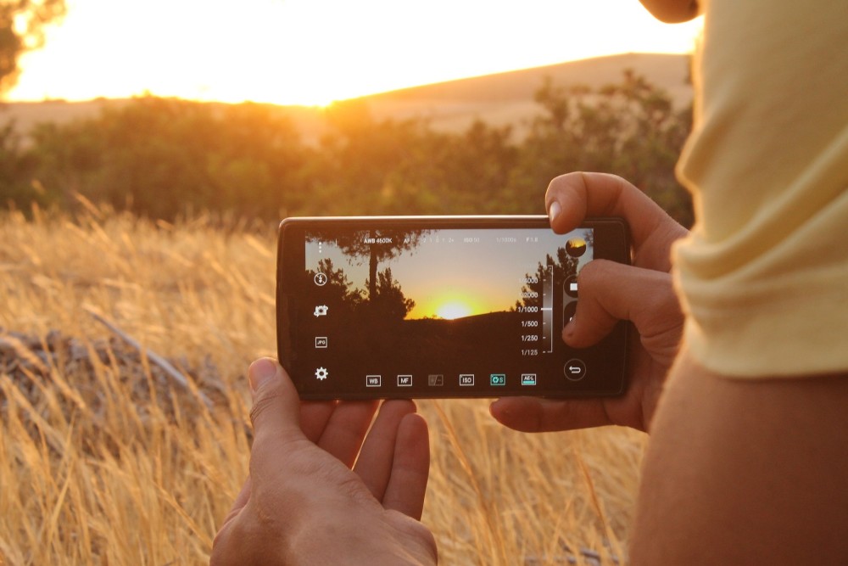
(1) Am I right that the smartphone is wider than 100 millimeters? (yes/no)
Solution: No.
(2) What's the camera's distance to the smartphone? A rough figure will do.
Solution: 551 millimeters.
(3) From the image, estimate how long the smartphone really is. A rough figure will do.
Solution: 148 millimeters.
